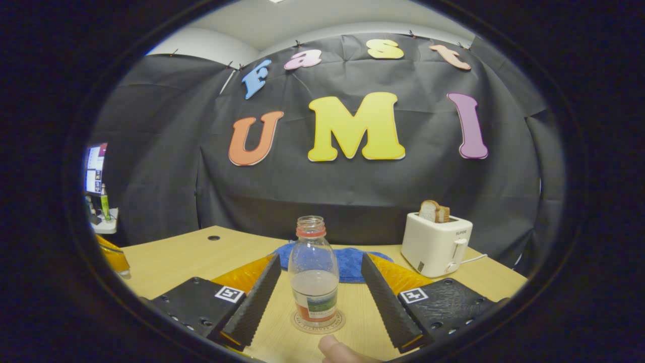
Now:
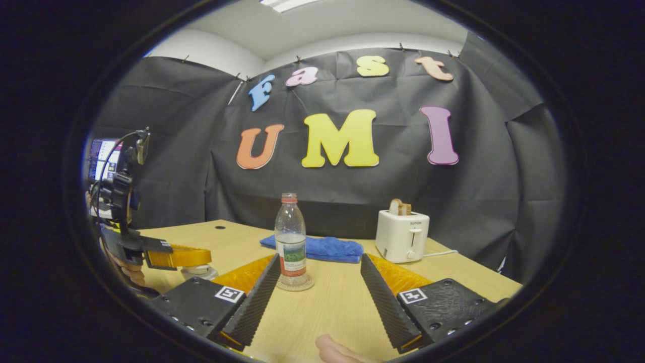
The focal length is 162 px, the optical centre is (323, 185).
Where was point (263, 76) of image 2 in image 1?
[258, 62]
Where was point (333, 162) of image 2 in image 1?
[349, 154]
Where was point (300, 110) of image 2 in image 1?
[302, 94]
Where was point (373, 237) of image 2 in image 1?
[397, 242]
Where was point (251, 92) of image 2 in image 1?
[244, 79]
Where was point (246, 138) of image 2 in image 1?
[239, 129]
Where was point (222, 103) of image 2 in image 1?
[212, 94]
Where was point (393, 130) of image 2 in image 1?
[418, 117]
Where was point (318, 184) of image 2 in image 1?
[330, 182]
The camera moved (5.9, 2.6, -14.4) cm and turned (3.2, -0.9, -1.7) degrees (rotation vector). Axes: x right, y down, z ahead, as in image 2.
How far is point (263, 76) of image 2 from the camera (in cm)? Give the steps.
Same point in image 1: (258, 62)
Lens distortion: too large to triangulate
Estimated depth ≈ 108.0 cm
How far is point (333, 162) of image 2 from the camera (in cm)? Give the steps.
Same point in image 1: (349, 154)
Lens distortion: small
With the camera's turn undone = (349, 154) rotated by (-3.2, 0.9, 1.7) degrees = (352, 164)
Shift in x = 352 - 333 = 19 px
Pixels from centre = 352 - 323 = 29 px
Depth = (focal length * move right - pixels from centre * move ahead) / shift = (162 * 5.9 - 29 * (-14.4)) / 19 = (955.8 - (-417.6)) / 19 = 1373.4 / 19 = 72.3 cm
